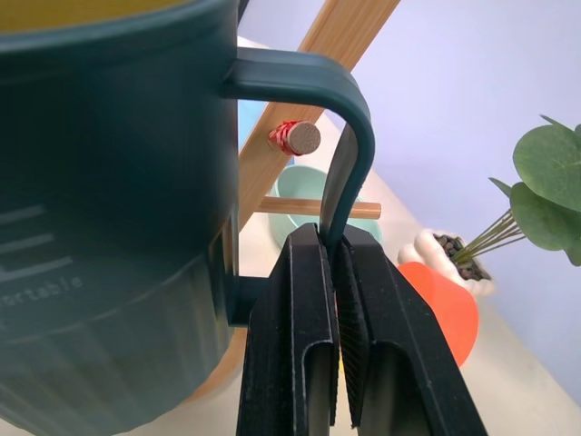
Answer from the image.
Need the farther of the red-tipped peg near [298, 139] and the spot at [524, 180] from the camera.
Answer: spot at [524, 180]
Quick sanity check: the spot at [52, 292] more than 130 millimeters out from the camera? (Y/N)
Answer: N
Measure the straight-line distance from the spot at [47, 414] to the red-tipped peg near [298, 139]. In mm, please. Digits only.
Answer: 102
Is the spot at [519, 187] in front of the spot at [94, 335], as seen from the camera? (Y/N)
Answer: N
